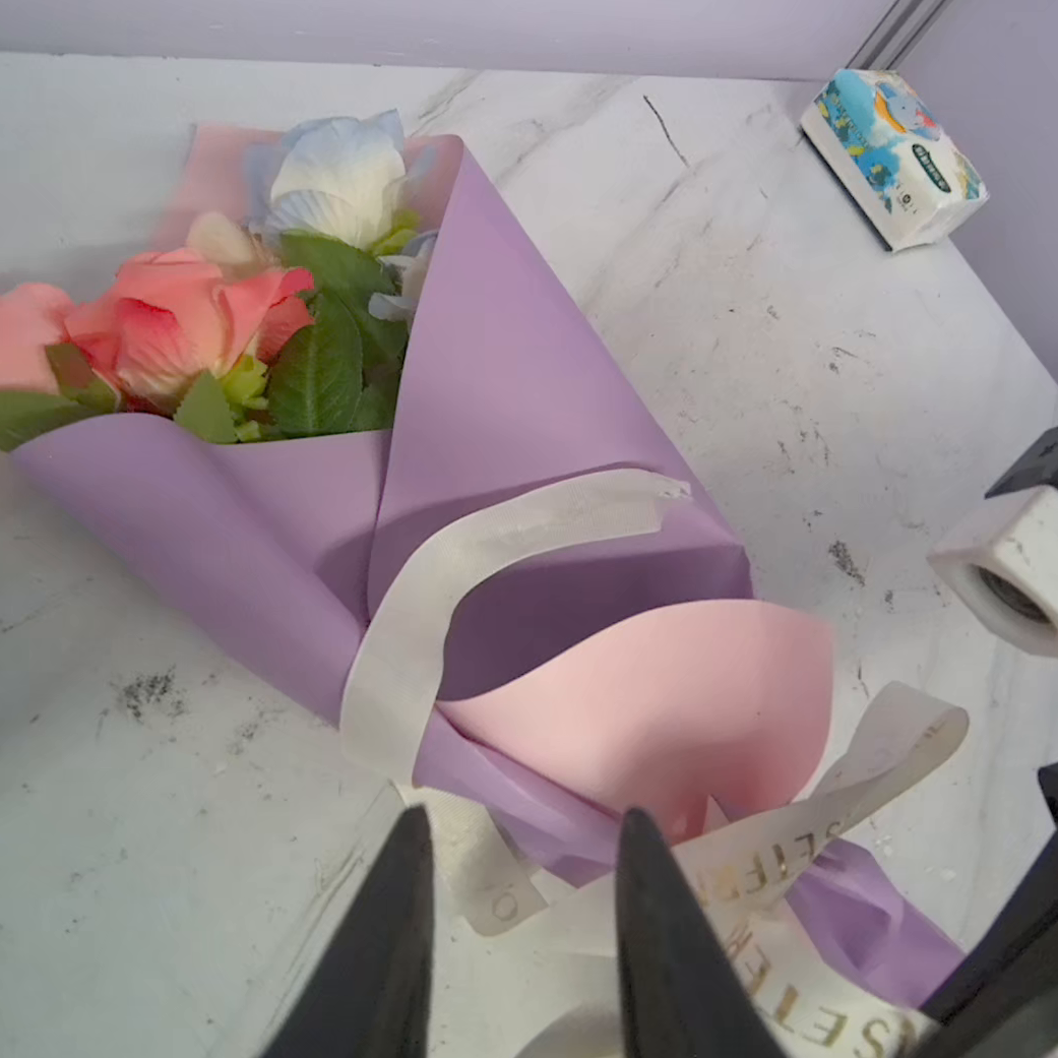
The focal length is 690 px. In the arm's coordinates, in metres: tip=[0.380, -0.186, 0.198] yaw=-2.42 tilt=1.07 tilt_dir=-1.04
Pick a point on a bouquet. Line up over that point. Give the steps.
Bouquet: pixel (502, 364)
Going straight down, the gripper lands at: (347, 901)
Error right in the picture ≈ 0.020 m
Error up in the picture ≈ 0.151 m
Picture right, in the arm's axes = (cos(yaw), sin(yaw)) = (cos(-2.42), sin(-2.42)) = (-0.751, -0.661)
Picture up, in the arm's axes = (-sin(yaw), cos(yaw)) = (0.661, -0.751)
Move = error right × picture right + error up × picture up = 0.020 × (-0.751, -0.661) + 0.151 × (0.661, -0.751) = (0.085, -0.127) m
New position = tip + move = (0.380, -0.186) + (0.085, -0.127) = (0.465, -0.313) m
Length of the move = √(0.085² + (-0.127)²) = 0.153 m
Lined up already (within 0.02 m)? 0.153 ≥ 0.02, so no
